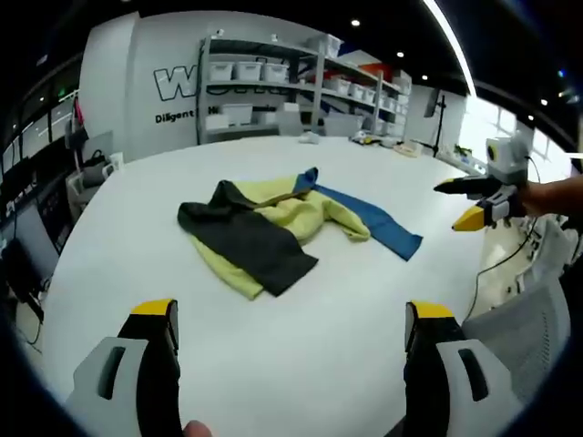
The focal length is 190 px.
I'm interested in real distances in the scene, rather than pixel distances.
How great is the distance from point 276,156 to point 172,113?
215.4cm

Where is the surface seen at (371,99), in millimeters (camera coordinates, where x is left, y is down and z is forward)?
(-1412, -2208, 2917)

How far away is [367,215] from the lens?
387 mm

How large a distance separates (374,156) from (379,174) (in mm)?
352

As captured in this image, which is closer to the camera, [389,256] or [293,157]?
[389,256]

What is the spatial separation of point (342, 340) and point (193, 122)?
8.988 ft

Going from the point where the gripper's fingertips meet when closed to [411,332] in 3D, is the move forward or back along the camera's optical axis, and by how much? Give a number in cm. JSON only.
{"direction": "back", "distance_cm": 4.8}

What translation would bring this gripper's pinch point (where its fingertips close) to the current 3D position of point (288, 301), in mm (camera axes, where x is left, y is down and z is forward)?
(6, 49, 91)

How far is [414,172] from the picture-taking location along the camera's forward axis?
2.594ft

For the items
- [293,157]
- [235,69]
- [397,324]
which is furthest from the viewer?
[235,69]

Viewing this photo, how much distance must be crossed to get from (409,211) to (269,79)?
2221mm

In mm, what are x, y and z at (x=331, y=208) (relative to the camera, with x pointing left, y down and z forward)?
(-67, -19, 357)

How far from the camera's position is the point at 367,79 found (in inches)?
111.78

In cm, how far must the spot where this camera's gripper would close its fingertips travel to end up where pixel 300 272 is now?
12.9

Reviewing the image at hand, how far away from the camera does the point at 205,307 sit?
19.3 centimetres

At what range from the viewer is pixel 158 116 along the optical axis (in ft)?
5.681

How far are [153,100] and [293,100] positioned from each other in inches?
83.75

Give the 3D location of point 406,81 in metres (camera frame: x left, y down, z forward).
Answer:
(-2.887, -3.547, 3.453)

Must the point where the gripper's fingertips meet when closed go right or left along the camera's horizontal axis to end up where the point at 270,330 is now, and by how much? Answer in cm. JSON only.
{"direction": "left", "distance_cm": 2.4}

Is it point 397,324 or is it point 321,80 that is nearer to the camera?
point 397,324

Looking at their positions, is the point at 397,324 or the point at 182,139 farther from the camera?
the point at 182,139

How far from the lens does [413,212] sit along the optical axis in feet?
1.422

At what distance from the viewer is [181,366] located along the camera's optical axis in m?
0.124

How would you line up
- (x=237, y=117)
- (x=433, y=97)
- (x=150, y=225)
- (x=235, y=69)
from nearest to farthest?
1. (x=150, y=225)
2. (x=433, y=97)
3. (x=235, y=69)
4. (x=237, y=117)

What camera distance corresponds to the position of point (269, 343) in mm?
167

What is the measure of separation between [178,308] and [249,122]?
2491 millimetres

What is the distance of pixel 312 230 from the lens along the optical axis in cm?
31.6
